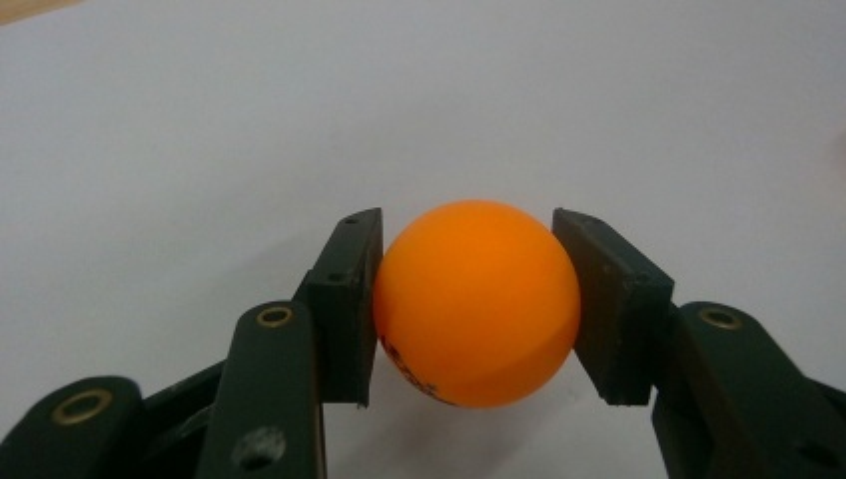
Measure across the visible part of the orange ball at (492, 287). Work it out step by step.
Physical size ≈ 4.1 cm
Endpoints: (405, 375), (549, 231)
Size in the image = √((549 - 405)² + (375 - 231)²) = 204 px
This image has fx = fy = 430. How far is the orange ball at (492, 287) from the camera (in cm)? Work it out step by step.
Distance from the camera = focal length × physical size / size in the image = 430 × 4.1 / 204 = 8.6 cm
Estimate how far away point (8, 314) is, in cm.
12.4
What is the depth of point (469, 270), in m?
0.080
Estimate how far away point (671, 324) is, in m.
0.074
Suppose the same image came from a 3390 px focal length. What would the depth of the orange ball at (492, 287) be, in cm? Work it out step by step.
Distance from the camera = focal length × physical size / size in the image = 3390 × 4.1 / 204 = 68.1 cm
